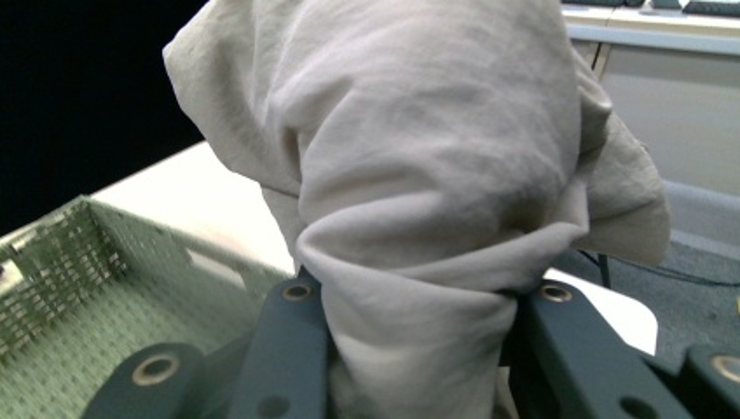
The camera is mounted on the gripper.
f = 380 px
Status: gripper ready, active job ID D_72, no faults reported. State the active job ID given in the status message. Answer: The active job ID is D_72.
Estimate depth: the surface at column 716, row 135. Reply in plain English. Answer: The camera's distance to the surface at column 716, row 135 comes out to 1.176 meters.
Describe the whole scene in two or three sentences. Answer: A dark two-fingered gripper holds a bunched, light beige cloth up close to the camera. A green woven-look plastic basket sits to the left beside a white surface. In the background there are pale furniture panels, a grey floor and some dark cables, with a black area at the upper left.
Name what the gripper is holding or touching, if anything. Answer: A light beige cloth
